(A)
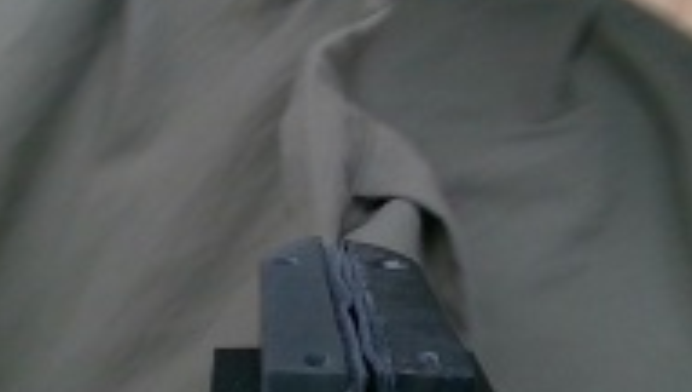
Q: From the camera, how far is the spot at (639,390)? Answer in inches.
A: 9.5 inches
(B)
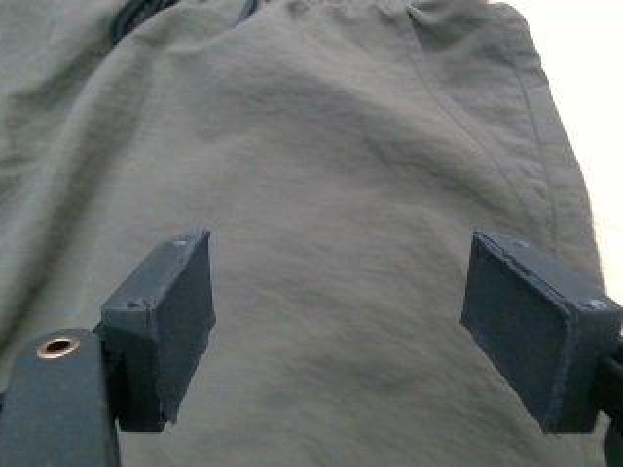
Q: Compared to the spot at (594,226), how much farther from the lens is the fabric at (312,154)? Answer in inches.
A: 1.5 inches
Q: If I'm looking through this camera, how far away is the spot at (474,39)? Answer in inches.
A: 8.2 inches
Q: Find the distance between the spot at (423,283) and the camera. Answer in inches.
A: 6.3 inches
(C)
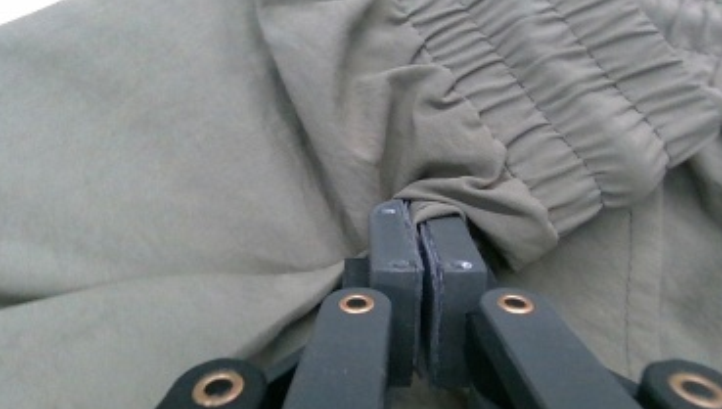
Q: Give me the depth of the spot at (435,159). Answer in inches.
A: 4.4 inches
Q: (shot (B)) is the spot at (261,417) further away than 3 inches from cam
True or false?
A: true
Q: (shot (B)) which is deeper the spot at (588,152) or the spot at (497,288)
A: the spot at (588,152)
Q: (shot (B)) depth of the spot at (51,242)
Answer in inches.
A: 7.2 inches
